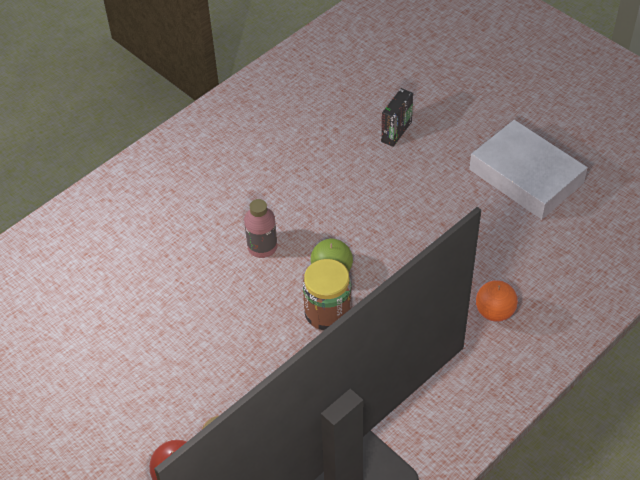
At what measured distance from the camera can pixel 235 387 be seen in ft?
6.270

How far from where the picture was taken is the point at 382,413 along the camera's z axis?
1729 millimetres

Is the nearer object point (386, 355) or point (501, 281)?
point (386, 355)

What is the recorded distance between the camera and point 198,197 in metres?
2.166

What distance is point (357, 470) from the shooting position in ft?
5.623

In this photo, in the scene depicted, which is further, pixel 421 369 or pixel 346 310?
pixel 346 310

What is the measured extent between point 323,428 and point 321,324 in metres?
0.388

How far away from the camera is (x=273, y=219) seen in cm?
202.3

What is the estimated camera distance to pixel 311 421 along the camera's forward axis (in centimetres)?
155.5

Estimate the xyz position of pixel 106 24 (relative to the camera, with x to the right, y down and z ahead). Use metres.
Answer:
(-0.663, -0.669, 3.624)

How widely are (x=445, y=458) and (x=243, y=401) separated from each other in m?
0.548

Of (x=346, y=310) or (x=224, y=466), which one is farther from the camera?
(x=346, y=310)

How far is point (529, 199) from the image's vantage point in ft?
6.897

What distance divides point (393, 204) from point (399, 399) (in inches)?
19.70

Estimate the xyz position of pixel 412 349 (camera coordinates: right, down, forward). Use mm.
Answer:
(132, 156, 1666)

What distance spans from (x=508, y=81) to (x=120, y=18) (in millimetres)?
1512

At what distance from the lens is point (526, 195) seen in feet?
6.896
